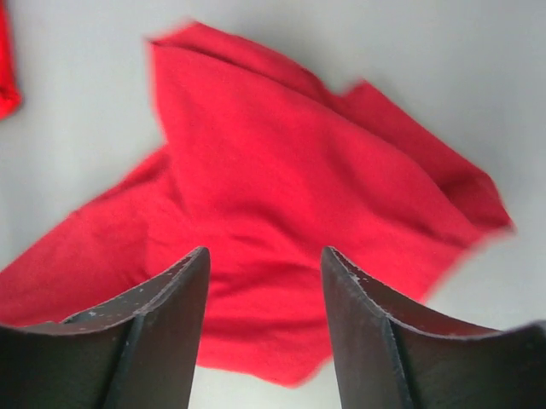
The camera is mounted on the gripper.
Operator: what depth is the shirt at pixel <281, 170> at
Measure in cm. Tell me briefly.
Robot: Around 29.5 cm.
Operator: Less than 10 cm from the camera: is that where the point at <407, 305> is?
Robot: Yes.
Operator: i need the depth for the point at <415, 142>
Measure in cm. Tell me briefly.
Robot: 26.5 cm from the camera.
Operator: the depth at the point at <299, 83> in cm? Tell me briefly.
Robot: It's 28.8 cm away.
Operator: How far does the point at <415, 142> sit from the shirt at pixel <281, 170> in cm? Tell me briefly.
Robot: My estimate is 11.2 cm.
